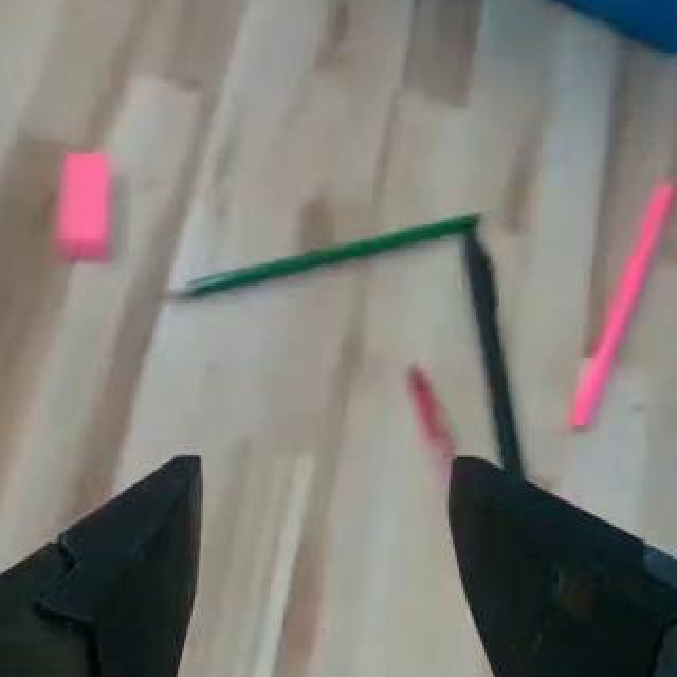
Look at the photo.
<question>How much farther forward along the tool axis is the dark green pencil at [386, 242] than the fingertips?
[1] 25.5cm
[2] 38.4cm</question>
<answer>1</answer>
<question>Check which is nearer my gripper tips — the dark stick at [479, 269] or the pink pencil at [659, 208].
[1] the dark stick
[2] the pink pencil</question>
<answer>1</answer>
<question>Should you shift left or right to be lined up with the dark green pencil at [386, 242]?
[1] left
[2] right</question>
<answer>2</answer>
